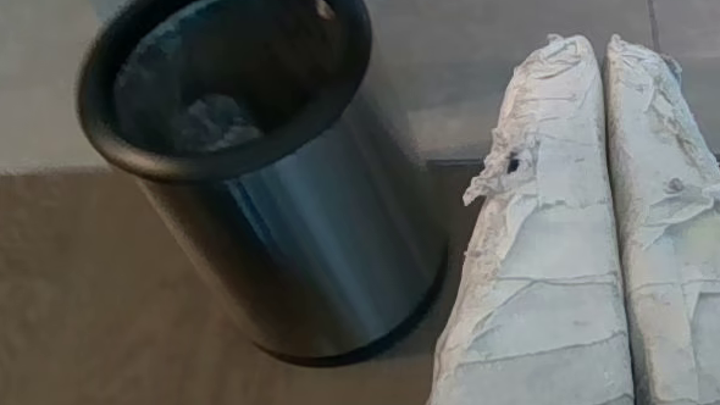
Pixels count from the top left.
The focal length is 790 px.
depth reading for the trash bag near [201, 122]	70 centimetres
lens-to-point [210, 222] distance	58 centimetres
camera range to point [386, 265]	69 centimetres
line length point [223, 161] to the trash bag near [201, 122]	18 centimetres
